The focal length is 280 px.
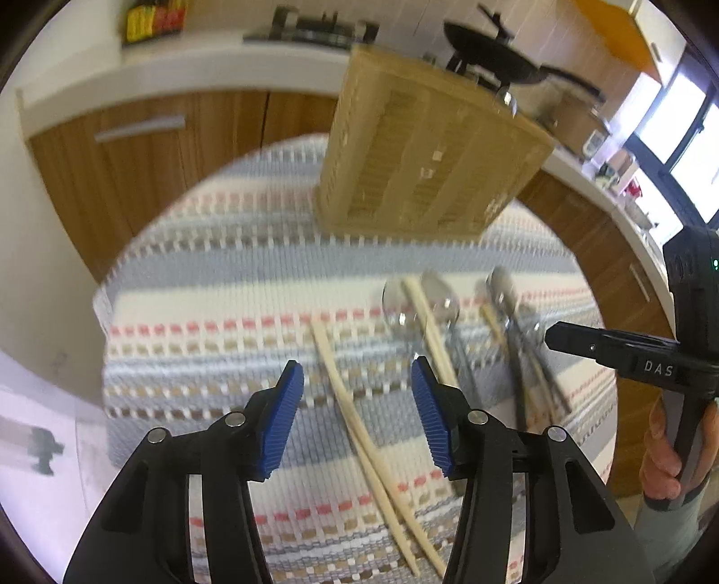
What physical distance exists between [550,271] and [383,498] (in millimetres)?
350

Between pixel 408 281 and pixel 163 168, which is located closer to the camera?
pixel 408 281

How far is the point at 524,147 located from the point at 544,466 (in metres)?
0.22

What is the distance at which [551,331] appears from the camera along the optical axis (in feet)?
0.55

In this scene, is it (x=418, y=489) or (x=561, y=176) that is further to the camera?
(x=561, y=176)

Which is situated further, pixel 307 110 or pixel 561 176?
pixel 561 176

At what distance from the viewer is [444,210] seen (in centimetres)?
22.7

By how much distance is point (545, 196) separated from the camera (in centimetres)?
53.8

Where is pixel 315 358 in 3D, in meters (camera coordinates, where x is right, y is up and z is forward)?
(-0.028, -0.039, 0.173)

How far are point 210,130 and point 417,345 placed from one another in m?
0.35

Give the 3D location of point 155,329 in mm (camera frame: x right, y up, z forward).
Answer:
(-136, -21, 147)

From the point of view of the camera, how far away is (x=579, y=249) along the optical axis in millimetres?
781

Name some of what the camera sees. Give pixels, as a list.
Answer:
- window (687,117)
- white counter (179,62)
- gas hob (314,24)
- black wok (489,49)

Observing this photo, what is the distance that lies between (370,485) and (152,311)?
18.3 centimetres

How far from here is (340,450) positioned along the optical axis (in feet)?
0.49

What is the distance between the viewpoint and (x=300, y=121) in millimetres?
306

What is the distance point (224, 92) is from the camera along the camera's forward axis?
23.0 centimetres

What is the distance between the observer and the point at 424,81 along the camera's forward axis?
11.8 cm
